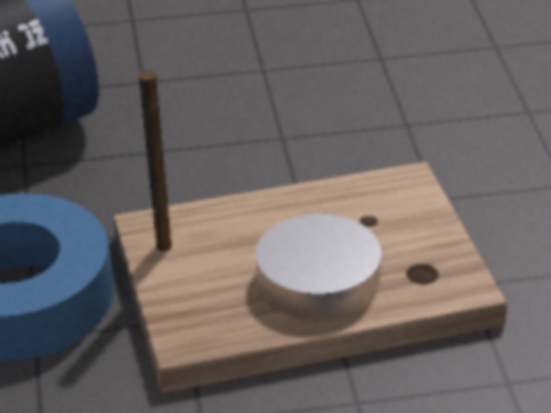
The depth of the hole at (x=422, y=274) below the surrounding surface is 0.006 m.
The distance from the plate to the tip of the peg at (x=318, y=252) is 0.011 m.
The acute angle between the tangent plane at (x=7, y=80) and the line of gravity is 21 deg.
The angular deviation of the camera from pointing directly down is 53 deg.
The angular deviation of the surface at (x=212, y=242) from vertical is 90 deg.
